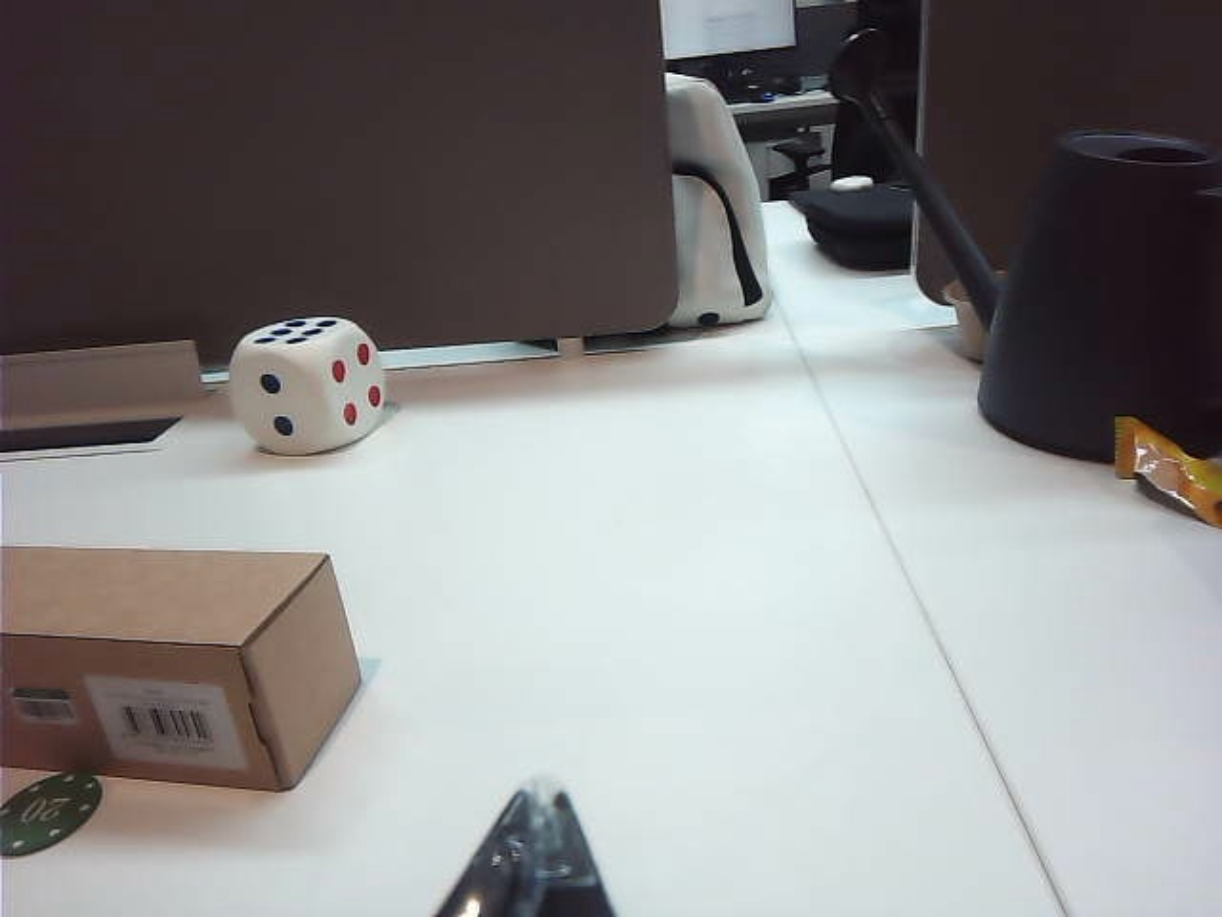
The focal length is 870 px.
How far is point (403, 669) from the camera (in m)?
0.39
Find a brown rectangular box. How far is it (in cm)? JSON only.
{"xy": [193, 667], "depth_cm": 31.5}
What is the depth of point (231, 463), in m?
0.63
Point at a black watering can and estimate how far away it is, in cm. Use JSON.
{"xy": [1100, 323], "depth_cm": 49.4}
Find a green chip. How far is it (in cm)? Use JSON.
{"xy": [52, 807], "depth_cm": 33.3}
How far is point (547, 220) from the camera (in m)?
0.71
